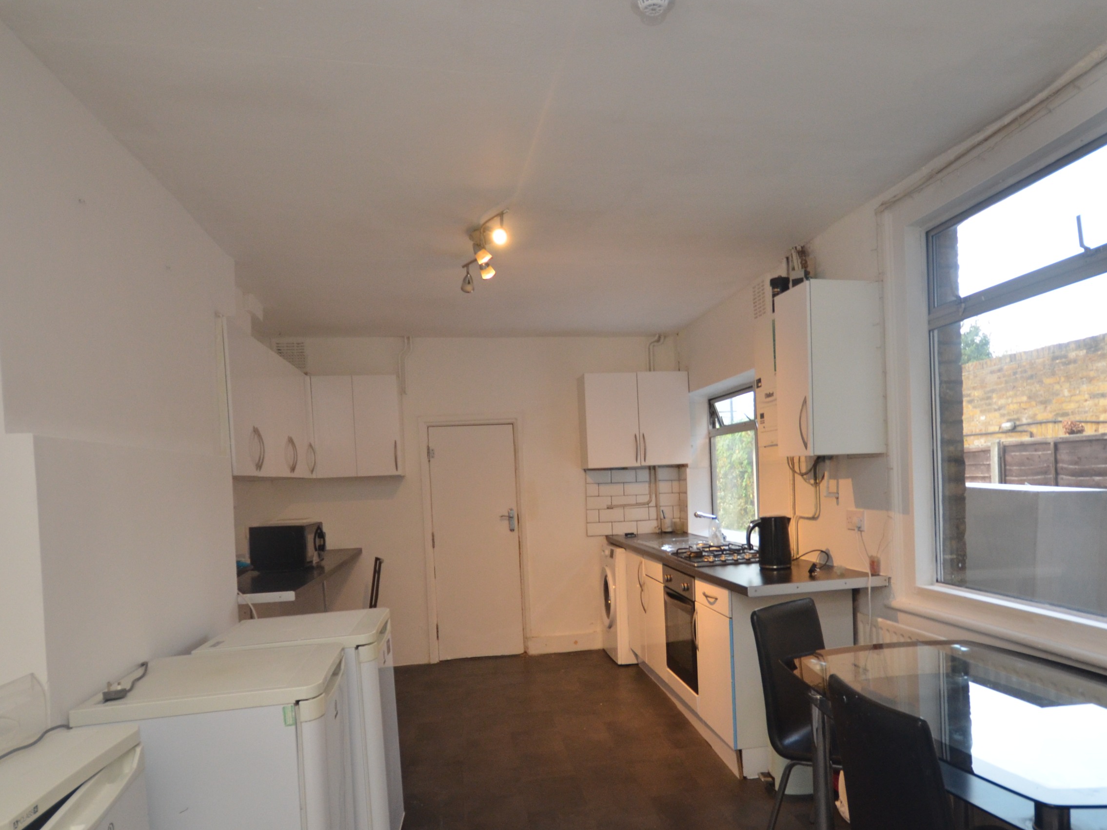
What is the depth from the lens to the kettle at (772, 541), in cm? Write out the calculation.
Opposite edges: (769, 516), (769, 566)
Physical size across the line of sight: about 25.0 cm
Size in the image = 566 - 516 = 50 px
Focal length: about 710 px
Depth = focal length * physical size / size in the image = 710 * 25.0 / 50 = 355.0 cm
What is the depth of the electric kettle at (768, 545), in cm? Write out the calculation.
Opposite edges: (768, 516), (768, 566)
Physical size across the line of sight: about 24.9 cm
Size in the image = 566 - 516 = 50 px
Depth = focal length * physical size / size in the image = 710 * 24.9 / 50 = 353.6 cm
